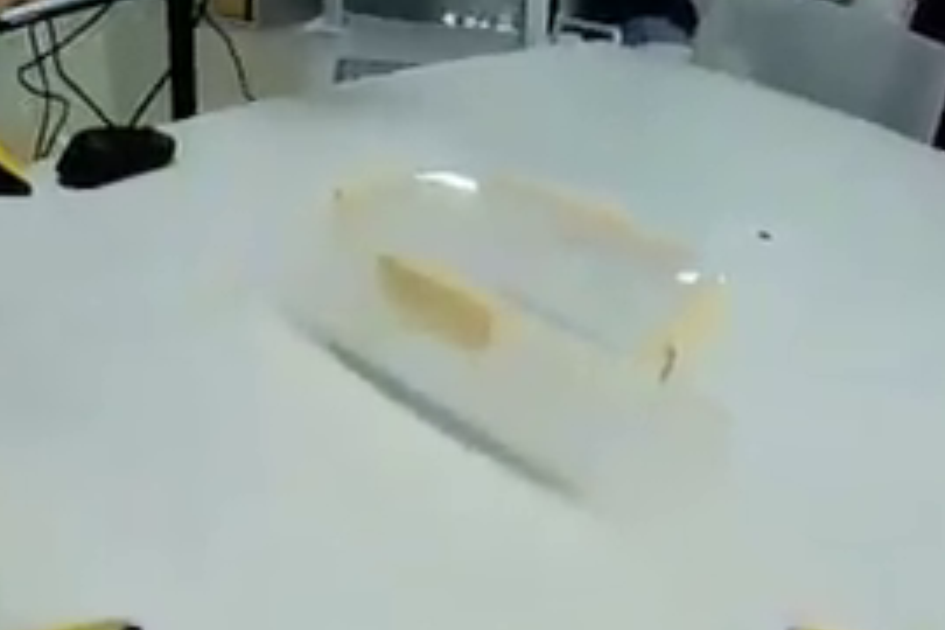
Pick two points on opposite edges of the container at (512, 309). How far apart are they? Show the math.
Real size: about 21.6 cm
Edges: (328, 216), (722, 423)
Size in pixels = sqrt((722 - 328)^2 + (423 - 216)^2) = 445 px
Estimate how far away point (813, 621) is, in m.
0.232
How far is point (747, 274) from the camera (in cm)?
46.5
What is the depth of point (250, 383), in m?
0.340
